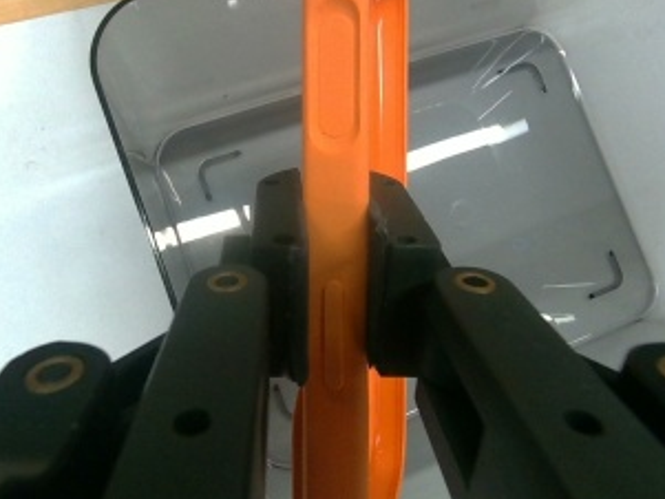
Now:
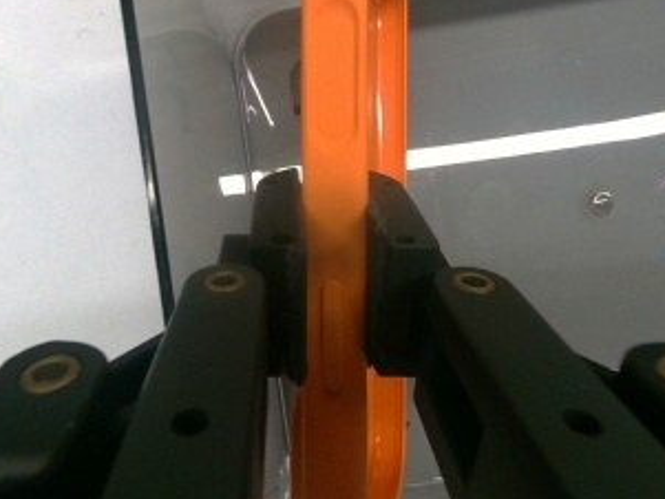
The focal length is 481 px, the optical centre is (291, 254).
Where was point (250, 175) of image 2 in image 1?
[184, 248]
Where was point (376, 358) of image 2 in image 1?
on the gripper
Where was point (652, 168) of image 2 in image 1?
[449, 194]
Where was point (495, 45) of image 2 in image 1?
hidden
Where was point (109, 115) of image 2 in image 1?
[63, 223]
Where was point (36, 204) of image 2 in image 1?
[13, 303]
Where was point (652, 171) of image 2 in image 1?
[449, 196]
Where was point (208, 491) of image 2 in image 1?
on the gripper
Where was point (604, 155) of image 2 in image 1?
[418, 191]
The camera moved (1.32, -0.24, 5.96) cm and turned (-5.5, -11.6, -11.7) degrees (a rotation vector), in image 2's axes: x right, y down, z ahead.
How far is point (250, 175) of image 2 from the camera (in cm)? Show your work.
Same point in image 1: (184, 248)
Lens distortion: small
Corrected for the turn = (184, 248) rotated by (5.5, 11.6, 11.7) degrees = (290, 191)
Parallax in x = 290 - 250 = 40 px
Pixels from centre = 290 - 291 = -1 px
Depth = (focal length * move right - pixels from centre * move ahead) / parallax = (481 * 1.32 - (-1) * 5.96) / 40 = (634.92 - (-5.96)) / 40 = 640.88 / 40 = 16.0 cm
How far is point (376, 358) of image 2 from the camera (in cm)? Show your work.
Same point in image 1: it moves with the camera, so can't triangulate
Estimated depth ≈ 9.0 cm
